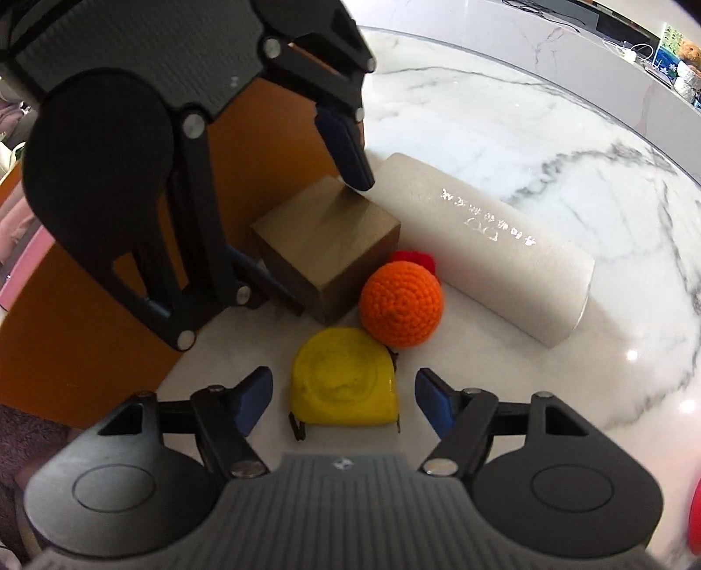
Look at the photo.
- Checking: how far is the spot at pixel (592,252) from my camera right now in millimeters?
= 177
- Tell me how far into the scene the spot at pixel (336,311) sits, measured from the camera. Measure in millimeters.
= 160
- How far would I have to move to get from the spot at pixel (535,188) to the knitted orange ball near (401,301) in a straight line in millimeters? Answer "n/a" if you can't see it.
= 163
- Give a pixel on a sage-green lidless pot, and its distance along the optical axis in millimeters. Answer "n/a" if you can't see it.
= n/a
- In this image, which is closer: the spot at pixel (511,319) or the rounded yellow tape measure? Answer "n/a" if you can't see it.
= rounded yellow tape measure
